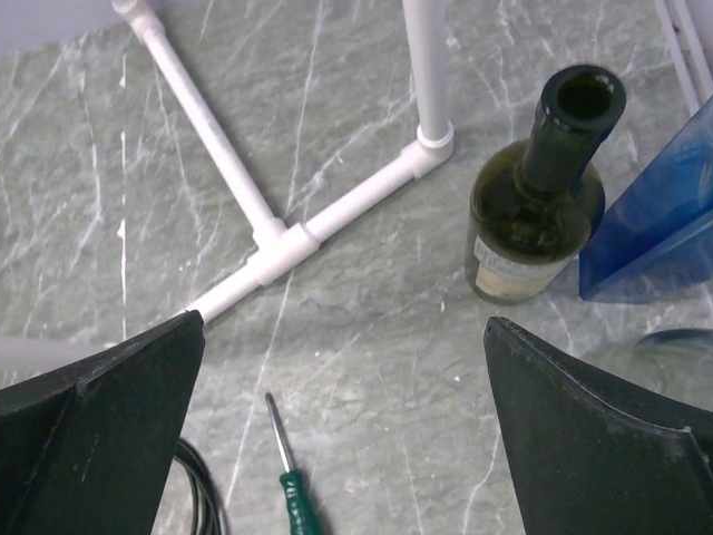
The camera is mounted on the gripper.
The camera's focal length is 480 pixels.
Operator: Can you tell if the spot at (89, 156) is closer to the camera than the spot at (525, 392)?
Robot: no
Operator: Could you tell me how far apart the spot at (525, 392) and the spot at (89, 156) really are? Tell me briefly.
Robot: The 3D distance between the spot at (525, 392) and the spot at (89, 156) comes to 61.1 centimeters.
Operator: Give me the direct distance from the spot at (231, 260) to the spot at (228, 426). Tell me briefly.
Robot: The estimated distance from the spot at (228, 426) to the spot at (231, 260) is 16.8 centimeters.
